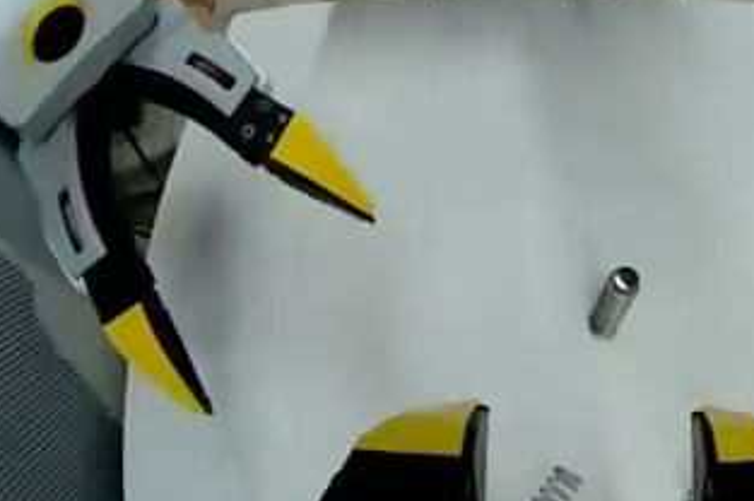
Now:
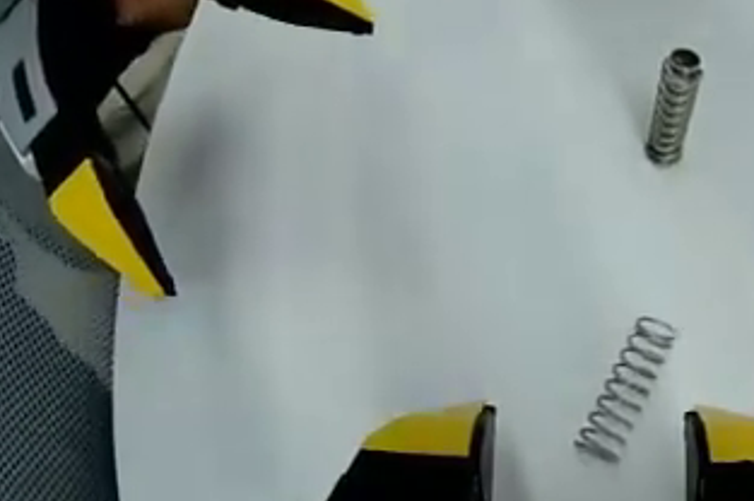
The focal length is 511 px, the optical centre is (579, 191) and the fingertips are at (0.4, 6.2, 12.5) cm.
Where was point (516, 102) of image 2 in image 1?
[489, 251]
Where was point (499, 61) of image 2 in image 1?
[480, 202]
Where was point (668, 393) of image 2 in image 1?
out of view
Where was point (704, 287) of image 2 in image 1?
[614, 447]
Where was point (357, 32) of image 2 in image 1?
[361, 219]
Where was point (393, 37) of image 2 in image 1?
[390, 160]
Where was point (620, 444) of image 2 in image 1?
out of view
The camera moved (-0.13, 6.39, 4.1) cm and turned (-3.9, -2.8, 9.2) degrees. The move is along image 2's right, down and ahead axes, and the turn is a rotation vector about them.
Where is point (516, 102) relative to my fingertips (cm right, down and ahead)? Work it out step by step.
Same point in image 1: (489, 251)
Lens distortion: small
With the camera's turn undone = (489, 251) rotated by (3.9, 2.8, -9.2) degrees = (523, 227)
Shift in y = 227 - 102 = 125 px
Pixels from centre = 227 - 191 = 36 px
Depth = (focal length * move down - pixels from centre * move ahead) / shift = (511 * 6.39 - 36 * 4.1) / 125 = (3265.29 - 147.6) / 125 = 3117.69 / 125 = 24.9 cm
Right of the camera = (x - centre x) * depth / focal length = (516 - 579) * 24.9 / 511 = -3.1 cm
Down from the camera = (y - centre y) * depth / focal length = (102 - 191) * 24.9 / 511 = -4.3 cm
From the fingertips = (right, down, depth) - fingertips = (-3.1, -4.3, 24.9) - (0.4, 6.2, 12.5) = (-3.5, -10.5, 12.4) cm
Would the fingertips close on that exact spot? no
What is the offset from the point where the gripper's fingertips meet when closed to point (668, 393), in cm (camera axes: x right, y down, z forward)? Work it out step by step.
Same point in image 1: out of view, so can't triangulate
Estimated depth: about 16.8 cm
Right of the camera: about 3.1 cm
Down from the camera: about 7.1 cm
From the fingertips = (right, down, depth) - fingertips = (3.1, 7.1, 16.8) - (0.4, 6.2, 12.5) = (2.7, 0.9, 4.3) cm
Would the fingertips close on that exact spot? no
